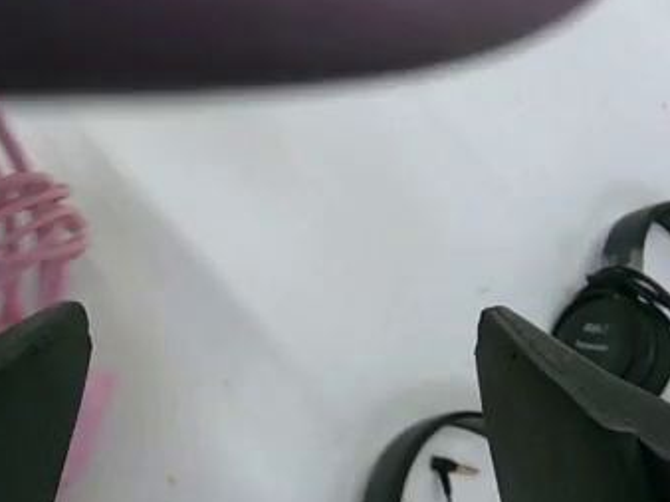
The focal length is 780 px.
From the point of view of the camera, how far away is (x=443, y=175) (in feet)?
1.481

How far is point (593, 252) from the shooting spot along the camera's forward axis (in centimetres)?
49.0

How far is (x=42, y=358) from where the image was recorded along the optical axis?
0.125m

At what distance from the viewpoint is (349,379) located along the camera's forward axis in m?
0.407

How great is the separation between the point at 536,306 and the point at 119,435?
0.248 m

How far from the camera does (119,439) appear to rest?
0.354m

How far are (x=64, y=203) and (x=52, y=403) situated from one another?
0.807 ft

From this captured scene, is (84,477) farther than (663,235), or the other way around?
(663,235)

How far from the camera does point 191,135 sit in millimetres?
392

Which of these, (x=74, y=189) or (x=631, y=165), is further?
(x=631, y=165)

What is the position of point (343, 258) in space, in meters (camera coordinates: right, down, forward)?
(0.004, 0.004, 0.416)

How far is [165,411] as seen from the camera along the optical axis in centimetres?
36.5

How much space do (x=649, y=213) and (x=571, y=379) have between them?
396 mm

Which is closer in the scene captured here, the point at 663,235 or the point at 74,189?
the point at 74,189

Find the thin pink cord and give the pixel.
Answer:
(20, 217)

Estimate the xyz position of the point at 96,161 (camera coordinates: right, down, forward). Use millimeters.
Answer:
(-115, -43, 369)

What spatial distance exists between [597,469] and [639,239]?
1.287ft

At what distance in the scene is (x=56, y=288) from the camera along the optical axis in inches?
13.77
